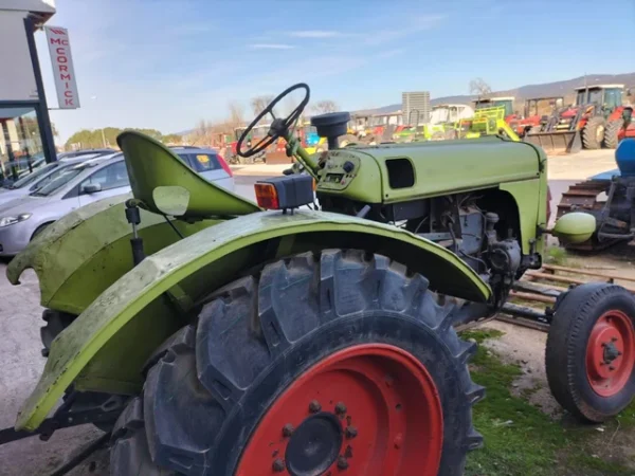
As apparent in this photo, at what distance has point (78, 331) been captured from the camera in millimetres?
1347

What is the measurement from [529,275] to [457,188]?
8.15 feet

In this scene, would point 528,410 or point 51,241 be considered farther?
point 528,410

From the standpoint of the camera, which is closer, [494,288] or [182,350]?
[182,350]

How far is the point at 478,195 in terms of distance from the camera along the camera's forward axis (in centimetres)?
318

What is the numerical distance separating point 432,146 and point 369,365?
5.34 feet

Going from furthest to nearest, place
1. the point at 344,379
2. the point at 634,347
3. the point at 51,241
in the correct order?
the point at 634,347
the point at 51,241
the point at 344,379

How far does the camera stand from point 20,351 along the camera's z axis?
4090 mm

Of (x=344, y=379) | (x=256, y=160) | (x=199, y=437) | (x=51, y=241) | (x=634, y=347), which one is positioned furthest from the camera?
(x=256, y=160)

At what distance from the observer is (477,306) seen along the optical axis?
9.80 feet

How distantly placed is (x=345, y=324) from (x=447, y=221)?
1.71 m

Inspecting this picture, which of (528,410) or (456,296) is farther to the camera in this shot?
(528,410)

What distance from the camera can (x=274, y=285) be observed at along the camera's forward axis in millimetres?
1444

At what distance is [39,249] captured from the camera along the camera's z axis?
7.61ft

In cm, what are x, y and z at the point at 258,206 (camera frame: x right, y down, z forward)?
(-21, -11, 193)

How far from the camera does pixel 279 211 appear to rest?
1.75 meters

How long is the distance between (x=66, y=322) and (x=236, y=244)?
1470 millimetres

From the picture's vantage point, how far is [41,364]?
150 inches

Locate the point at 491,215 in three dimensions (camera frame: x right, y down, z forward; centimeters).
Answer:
(104, -14, 316)

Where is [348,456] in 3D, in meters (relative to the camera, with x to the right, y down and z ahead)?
(0.10, 0.71, 1.71)

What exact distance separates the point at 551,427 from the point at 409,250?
147cm

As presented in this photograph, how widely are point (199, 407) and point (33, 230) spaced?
745cm

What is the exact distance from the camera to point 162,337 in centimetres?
183
